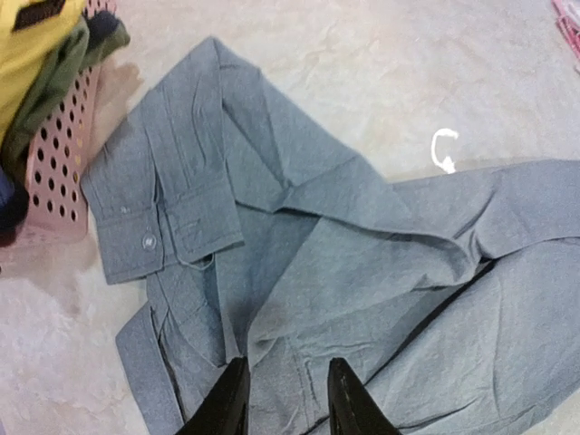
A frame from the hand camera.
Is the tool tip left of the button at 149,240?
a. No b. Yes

a. No

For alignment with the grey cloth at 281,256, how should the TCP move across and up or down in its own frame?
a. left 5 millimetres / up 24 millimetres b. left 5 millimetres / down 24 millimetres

b. left 5 millimetres / down 24 millimetres

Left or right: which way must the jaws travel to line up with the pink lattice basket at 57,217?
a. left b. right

a. left

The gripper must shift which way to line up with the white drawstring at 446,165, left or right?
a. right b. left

a. right

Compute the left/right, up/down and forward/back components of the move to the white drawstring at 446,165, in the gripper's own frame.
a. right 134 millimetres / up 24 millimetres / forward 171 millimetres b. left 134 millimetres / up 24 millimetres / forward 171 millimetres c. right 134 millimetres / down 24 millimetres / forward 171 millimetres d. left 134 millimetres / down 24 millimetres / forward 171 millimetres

a. right 134 millimetres / up 24 millimetres / forward 171 millimetres

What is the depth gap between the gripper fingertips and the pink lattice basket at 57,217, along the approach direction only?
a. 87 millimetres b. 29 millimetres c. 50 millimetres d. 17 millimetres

a. 87 millimetres

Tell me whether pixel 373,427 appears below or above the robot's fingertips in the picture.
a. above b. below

b. below

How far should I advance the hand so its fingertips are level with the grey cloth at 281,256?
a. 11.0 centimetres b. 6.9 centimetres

a. 11.0 centimetres

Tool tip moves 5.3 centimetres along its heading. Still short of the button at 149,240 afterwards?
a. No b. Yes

b. Yes

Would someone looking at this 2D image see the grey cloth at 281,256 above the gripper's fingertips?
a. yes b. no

a. yes

